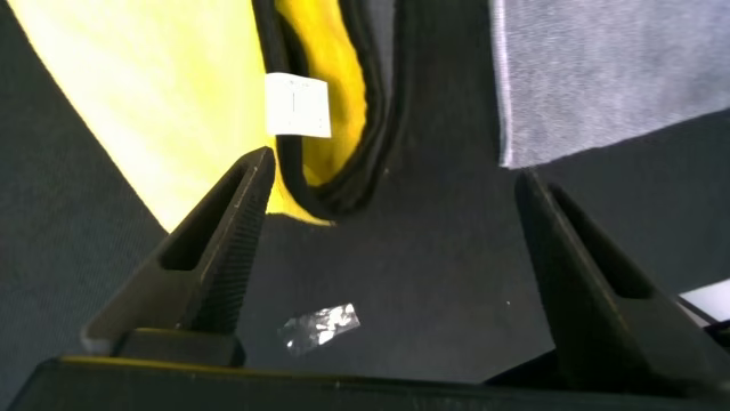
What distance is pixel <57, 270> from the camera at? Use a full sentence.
The depth of pixel <57, 270> is 0.225 meters.
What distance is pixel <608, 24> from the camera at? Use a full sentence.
The depth of pixel <608, 24> is 0.219 meters.
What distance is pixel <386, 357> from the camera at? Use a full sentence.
The depth of pixel <386, 357> is 0.304 meters.
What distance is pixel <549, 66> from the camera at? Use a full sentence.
The depth of pixel <549, 66> is 0.223 meters.
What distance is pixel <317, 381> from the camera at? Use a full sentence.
The depth of pixel <317, 381> is 0.054 meters.
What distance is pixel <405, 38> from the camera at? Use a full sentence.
The depth of pixel <405, 38> is 0.211 meters.
